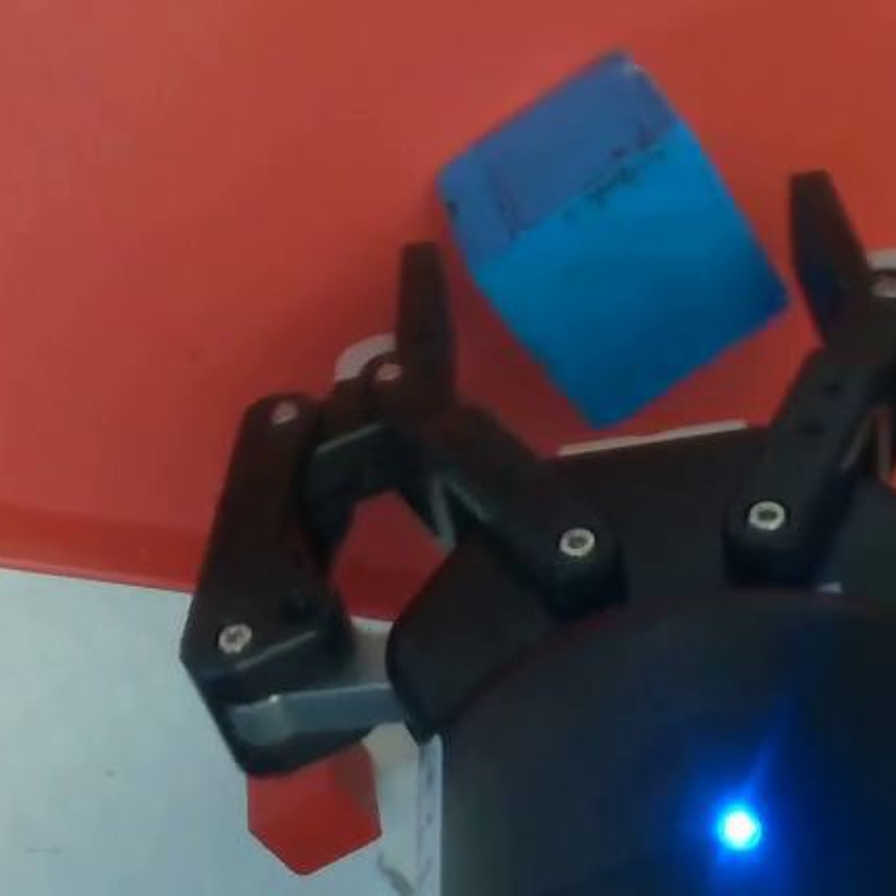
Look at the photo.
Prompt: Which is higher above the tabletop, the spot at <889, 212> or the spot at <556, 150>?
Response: spot at <556, 150>

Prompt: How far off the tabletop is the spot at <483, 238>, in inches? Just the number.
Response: 1.5

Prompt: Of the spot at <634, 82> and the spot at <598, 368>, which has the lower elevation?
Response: spot at <634, 82>

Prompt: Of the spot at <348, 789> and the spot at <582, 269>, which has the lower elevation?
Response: spot at <348, 789>

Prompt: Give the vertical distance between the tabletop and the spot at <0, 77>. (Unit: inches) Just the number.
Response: 0.0

